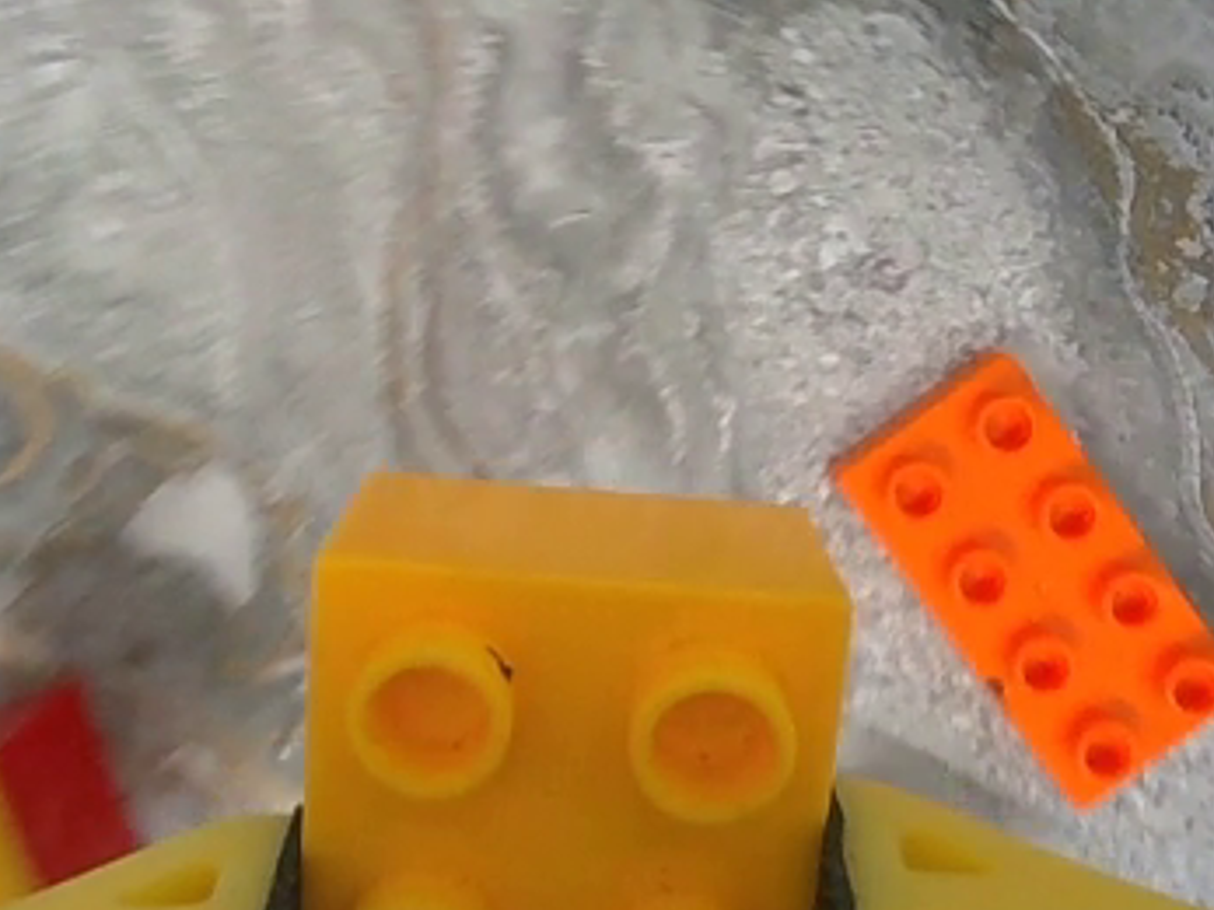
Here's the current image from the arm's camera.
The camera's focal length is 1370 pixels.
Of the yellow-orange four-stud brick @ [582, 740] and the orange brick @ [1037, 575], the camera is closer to the yellow-orange four-stud brick.
